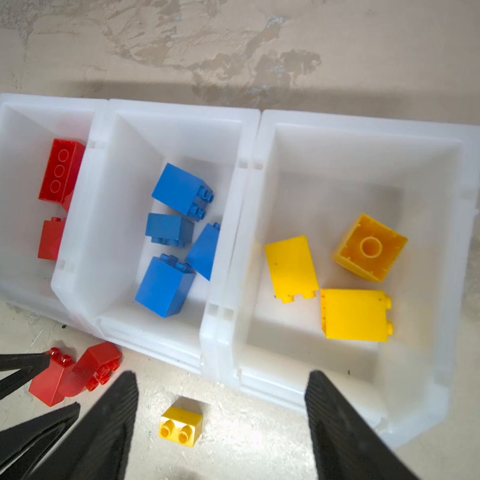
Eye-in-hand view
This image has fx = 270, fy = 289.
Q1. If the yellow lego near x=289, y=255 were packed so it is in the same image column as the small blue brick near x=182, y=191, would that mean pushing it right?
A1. No.

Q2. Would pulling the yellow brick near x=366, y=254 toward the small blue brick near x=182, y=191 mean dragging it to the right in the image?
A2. No.

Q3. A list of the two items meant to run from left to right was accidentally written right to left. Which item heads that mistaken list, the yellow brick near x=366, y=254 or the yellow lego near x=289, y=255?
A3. The yellow brick.

